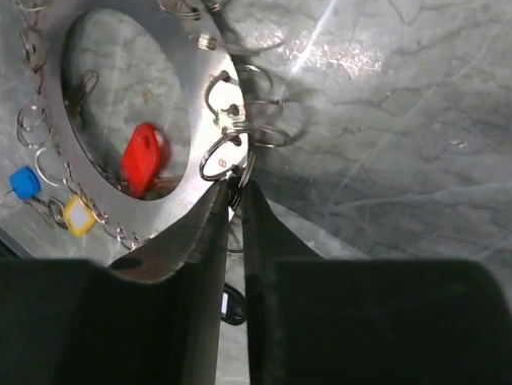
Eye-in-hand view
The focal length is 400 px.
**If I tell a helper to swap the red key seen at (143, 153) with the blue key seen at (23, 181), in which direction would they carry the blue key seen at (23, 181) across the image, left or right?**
Right.

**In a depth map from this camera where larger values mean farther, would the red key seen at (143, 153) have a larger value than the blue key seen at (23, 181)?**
No.

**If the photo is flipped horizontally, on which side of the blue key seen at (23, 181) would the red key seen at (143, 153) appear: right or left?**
Left.

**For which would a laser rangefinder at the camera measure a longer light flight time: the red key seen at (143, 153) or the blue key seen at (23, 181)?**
The blue key.

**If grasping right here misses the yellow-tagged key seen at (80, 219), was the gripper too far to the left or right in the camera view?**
Right.

